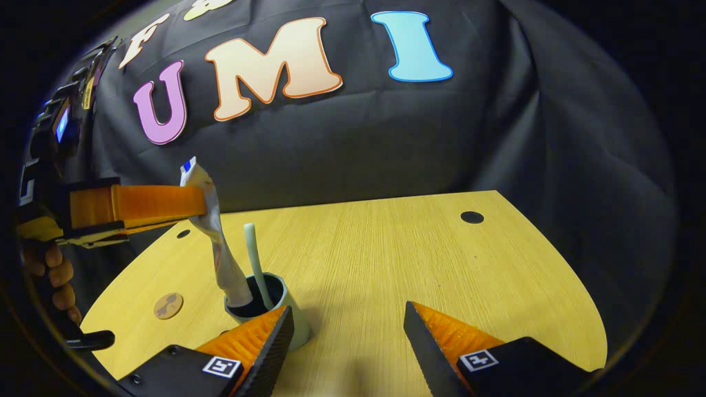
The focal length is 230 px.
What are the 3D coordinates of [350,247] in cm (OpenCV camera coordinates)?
(-0.4, 10.8, 41.5)

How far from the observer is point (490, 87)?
430 mm

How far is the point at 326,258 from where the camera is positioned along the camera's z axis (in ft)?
1.292

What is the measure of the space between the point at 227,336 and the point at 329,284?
0.832ft

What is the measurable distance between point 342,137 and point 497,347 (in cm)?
54.6

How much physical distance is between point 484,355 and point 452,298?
0.231 m

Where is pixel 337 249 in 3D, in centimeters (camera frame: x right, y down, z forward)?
(-3.0, 11.2, 41.4)

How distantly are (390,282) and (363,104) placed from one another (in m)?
0.446

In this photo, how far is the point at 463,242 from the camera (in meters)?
0.374

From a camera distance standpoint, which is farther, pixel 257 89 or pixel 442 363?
pixel 257 89

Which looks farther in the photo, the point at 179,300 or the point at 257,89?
the point at 257,89

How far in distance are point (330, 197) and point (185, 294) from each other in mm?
473

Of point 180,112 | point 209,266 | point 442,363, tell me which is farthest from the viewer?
point 180,112

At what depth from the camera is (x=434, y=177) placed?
574 millimetres

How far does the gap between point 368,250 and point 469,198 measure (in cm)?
34.5

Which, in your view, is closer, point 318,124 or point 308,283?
point 308,283

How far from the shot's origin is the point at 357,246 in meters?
0.415

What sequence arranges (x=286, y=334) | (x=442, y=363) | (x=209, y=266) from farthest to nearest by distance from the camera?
1. (x=209, y=266)
2. (x=286, y=334)
3. (x=442, y=363)

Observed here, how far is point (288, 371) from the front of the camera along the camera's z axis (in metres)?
0.174

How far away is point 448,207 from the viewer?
1.670 ft

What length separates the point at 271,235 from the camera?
1.637 feet

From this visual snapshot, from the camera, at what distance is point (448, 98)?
0.461 meters

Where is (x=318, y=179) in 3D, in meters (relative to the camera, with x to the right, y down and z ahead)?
(-0.094, -0.060, 0.600)
